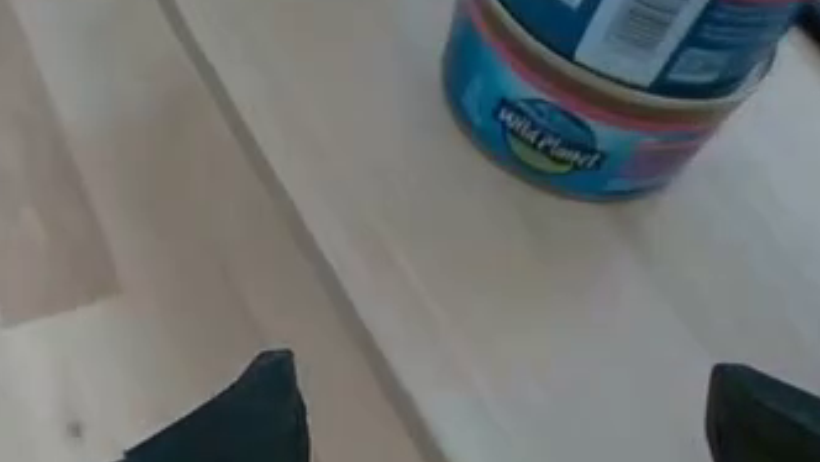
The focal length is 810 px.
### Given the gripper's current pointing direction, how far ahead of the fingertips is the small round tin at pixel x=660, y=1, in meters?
0.074

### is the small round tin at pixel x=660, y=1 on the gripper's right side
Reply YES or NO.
YES

